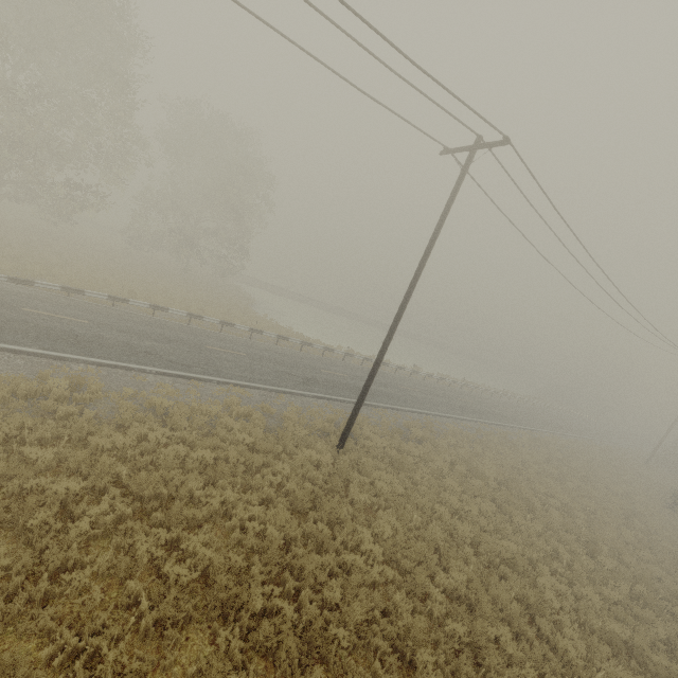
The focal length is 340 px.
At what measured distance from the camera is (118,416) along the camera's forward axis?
9.76m

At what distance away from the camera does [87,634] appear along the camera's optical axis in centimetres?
502

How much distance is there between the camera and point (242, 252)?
1335 inches

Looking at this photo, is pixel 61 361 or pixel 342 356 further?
pixel 342 356

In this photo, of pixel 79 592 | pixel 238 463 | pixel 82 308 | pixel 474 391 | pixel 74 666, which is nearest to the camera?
pixel 74 666

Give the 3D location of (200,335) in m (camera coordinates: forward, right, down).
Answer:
(19.55, -7.97, -0.21)

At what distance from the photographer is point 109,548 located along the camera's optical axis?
6684 millimetres

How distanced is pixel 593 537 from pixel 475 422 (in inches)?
456

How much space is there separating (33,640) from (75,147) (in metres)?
31.4

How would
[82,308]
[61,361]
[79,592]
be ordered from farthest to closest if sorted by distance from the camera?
[82,308] > [61,361] > [79,592]

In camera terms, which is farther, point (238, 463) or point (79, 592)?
point (238, 463)

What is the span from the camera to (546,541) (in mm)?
13266

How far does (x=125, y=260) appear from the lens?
32.1 metres

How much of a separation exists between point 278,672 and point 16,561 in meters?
4.86

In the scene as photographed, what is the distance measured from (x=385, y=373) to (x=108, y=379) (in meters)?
21.0

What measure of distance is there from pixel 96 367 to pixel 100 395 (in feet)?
7.77

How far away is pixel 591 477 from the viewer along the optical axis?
76.6 feet

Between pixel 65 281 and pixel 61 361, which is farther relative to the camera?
pixel 65 281
